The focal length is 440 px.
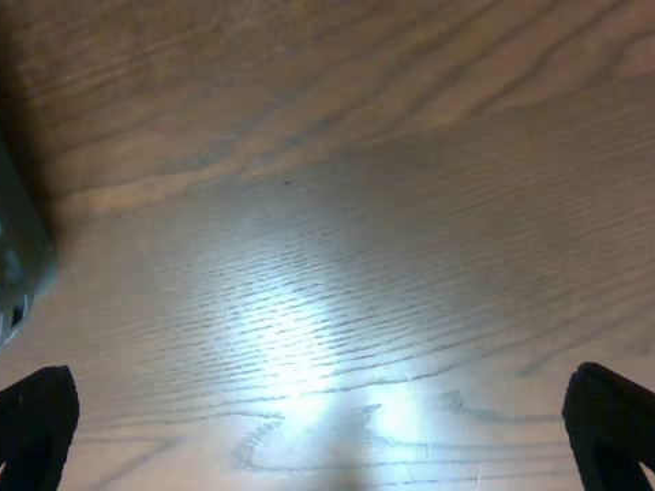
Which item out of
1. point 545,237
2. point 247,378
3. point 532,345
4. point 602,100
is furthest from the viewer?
point 247,378

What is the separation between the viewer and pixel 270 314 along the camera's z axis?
1.004 feet

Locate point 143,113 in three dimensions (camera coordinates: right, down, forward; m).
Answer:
(-0.112, -0.081, 0.269)

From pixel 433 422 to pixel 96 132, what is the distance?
0.303 metres

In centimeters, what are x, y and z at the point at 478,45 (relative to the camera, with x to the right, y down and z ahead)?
(8.3, -11.0, 24.2)

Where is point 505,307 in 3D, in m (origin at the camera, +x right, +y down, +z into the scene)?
(0.117, 0.041, 0.290)

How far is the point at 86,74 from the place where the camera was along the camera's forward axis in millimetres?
264

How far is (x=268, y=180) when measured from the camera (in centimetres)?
27.6

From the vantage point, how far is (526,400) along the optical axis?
1.021 feet

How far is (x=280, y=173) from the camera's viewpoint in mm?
274

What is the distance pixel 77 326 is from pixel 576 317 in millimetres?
348

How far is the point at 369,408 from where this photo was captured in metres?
0.324

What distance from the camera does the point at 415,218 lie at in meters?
0.276

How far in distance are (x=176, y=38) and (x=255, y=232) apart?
12.3cm

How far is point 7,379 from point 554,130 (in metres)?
0.428

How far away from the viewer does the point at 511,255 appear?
0.915 feet

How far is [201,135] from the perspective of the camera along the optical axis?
0.271 meters

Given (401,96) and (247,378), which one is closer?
(401,96)

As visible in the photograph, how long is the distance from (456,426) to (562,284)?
0.128 m

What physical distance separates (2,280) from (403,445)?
286 millimetres

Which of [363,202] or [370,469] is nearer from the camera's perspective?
[363,202]

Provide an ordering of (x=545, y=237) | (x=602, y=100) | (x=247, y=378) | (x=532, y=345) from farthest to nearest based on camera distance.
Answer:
(x=247, y=378) > (x=532, y=345) > (x=545, y=237) > (x=602, y=100)

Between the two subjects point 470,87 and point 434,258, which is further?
point 434,258
